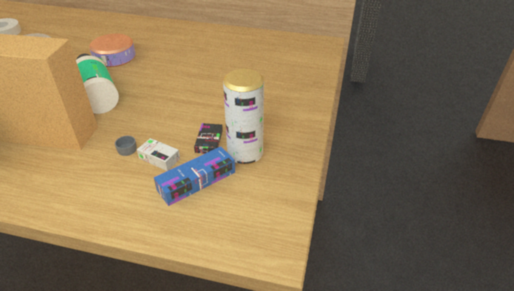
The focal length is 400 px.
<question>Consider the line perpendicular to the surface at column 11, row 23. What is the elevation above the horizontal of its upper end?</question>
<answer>89 degrees.</answer>
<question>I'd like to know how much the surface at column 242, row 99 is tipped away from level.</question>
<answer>90 degrees.</answer>
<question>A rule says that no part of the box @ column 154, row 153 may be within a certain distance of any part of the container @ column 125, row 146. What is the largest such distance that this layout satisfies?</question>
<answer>1.5 cm.</answer>
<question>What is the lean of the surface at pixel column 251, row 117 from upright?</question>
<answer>0 degrees.</answer>
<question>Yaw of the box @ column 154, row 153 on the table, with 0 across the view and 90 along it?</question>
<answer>30 degrees.</answer>
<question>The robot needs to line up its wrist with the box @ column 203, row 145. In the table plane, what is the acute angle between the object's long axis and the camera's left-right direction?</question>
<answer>84 degrees.</answer>
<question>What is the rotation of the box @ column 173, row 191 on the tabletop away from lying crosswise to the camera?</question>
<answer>36 degrees.</answer>
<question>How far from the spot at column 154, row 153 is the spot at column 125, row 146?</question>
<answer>6.7 cm.</answer>
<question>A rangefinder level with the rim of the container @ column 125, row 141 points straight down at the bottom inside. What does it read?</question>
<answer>1.3 cm.</answer>
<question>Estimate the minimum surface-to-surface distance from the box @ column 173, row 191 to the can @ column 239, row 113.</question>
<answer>0.8 cm.</answer>
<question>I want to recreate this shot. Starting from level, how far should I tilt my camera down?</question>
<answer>41 degrees.</answer>
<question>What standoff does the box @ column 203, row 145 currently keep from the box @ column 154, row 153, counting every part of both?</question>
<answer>2.4 cm.</answer>
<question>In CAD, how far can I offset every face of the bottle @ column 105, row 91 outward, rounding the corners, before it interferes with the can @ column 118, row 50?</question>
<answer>2.1 cm.</answer>
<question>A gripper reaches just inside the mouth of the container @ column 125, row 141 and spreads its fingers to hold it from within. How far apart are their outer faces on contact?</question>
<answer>2.7 cm.</answer>
